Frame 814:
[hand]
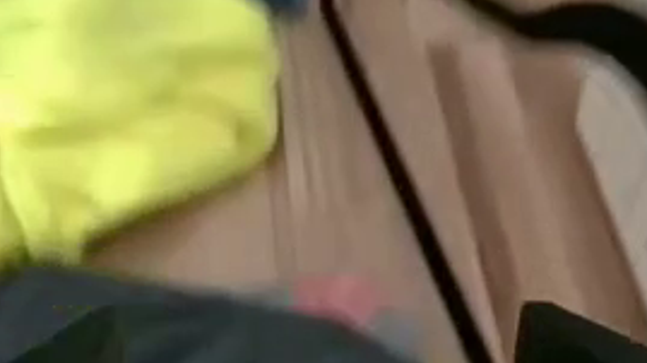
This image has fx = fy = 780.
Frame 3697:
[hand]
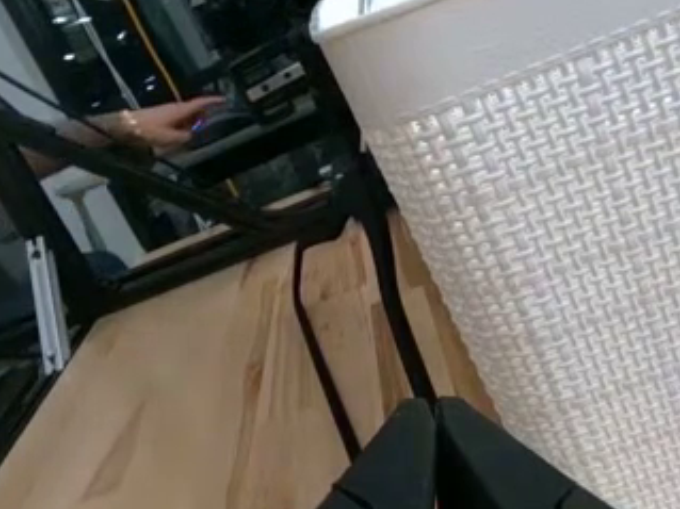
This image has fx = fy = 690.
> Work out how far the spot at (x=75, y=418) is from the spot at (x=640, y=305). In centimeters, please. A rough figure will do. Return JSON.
{"value_cm": 52}
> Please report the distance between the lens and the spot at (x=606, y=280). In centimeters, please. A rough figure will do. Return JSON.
{"value_cm": 18}
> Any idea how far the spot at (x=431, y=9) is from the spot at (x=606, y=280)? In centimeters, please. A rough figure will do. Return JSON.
{"value_cm": 9}
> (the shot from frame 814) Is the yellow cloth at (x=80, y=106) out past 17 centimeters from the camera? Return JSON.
{"value": true}
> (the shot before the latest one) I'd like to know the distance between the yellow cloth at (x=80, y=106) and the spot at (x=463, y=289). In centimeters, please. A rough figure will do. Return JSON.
{"value_cm": 20}
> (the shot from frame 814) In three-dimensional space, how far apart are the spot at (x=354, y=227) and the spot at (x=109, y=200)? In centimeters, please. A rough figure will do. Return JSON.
{"value_cm": 12}
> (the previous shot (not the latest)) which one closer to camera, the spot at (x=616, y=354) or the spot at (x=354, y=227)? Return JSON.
{"value": "spot at (x=616, y=354)"}
